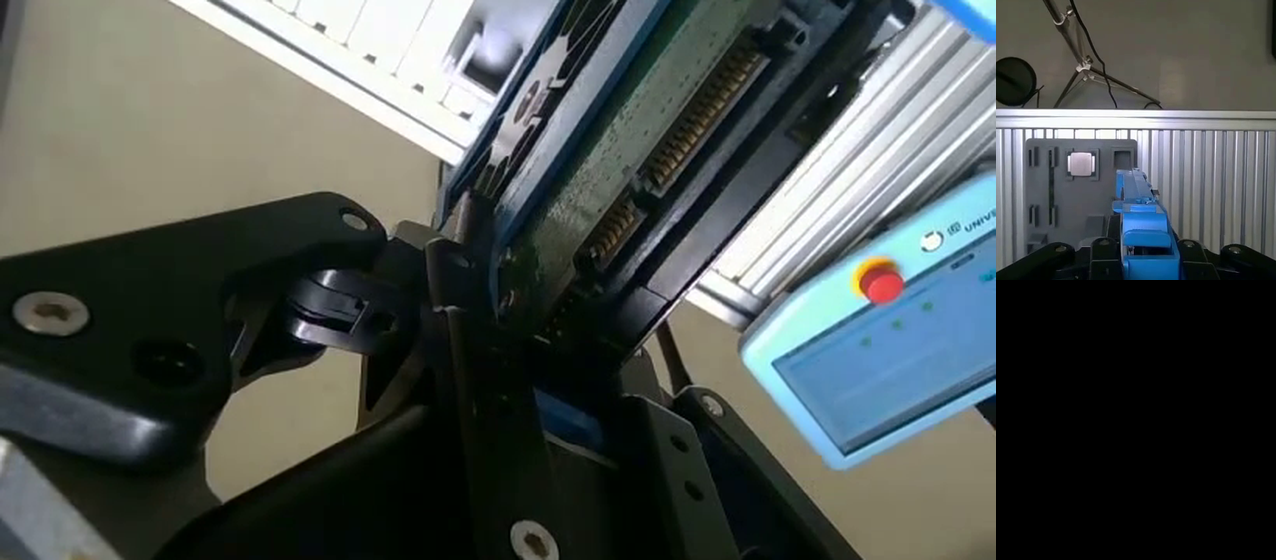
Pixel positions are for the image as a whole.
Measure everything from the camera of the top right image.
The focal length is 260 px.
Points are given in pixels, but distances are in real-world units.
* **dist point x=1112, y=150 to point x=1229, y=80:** 1.073 m.
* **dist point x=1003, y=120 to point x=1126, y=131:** 0.231 m.
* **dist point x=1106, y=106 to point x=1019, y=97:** 0.411 m.
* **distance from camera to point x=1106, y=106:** 1.271 m.
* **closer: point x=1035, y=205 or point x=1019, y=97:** Point x=1035, y=205.
